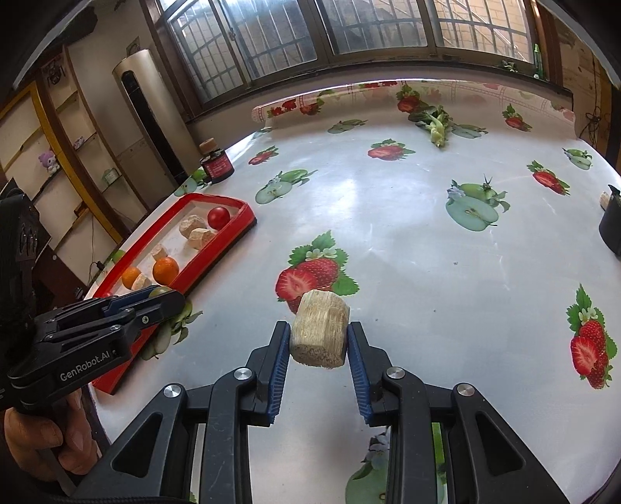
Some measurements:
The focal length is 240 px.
**Question:** Which one's nearer, the beige chunk at (320, 334) or the spot at pixel (272, 242)?
**Answer:** the beige chunk at (320, 334)

**Question:** How far into the scene is the tray at (217, 240), counting from the camera?
**Answer:** 9.8 inches

**Question:** What's the straight distance from the beige chunk at (320, 334) over to the tray at (217, 240)?
**Answer:** 7.4 inches

**Question:** Estimate the camera's range to the spot at pixel (404, 383).
**Answer:** 2.9 inches

**Question:** Is the spot at pixel (371, 290) set back farther from the camera than the spot at pixel (203, 281)?
**Answer:** no

**Question:** Measure how far the spot at pixel (462, 202) and the spot at pixel (369, 382) are from each other.
**Answer:** 9.0 inches

**Question:** What's the additional depth of the spot at pixel (462, 202) compared with the spot at pixel (369, 382)?
**Answer:** 5.6 inches

**Question:** Work out how far the spot at pixel (210, 302) is from the spot at pixel (404, 383).
**Answer:** 8.1 inches

